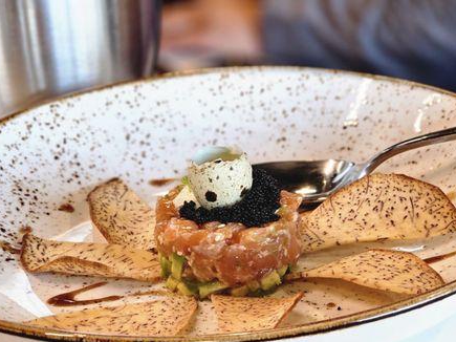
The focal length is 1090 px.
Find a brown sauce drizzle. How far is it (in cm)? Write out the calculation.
Pixel: (73, 294)
Edges: (47, 301), (122, 296)
Size in the image = sqrt((122 - 47)^2 + (301 - 296)^2) = 75 px
True size: about 3.1 cm
Distance = focal length * true size / size in the image = 1090 * 3.1 / 75 = 45.1 cm
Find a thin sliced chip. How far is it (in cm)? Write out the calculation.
Pixel: (128, 319)
Edges: (25, 323), (193, 313)
Size in the image = sqrt((193 - 25)^2 + (323 - 313)^2) = 168 px
True size: about 6.2 cm
Distance = focal length * true size / size in the image = 1090 * 6.2 / 168 = 40.2 cm
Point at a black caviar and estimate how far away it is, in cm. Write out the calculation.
Pixel: (244, 208)
Edges: (180, 216), (280, 194)
Size in the image = sqrt((280 - 180)^2 + (216 - 194)^2) = 102 px
True size: about 4.2 cm
Distance = focal length * true size / size in the image = 1090 * 4.2 / 102 = 44.9 cm
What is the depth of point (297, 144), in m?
0.545
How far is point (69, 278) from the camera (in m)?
0.464
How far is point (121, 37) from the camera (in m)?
0.544
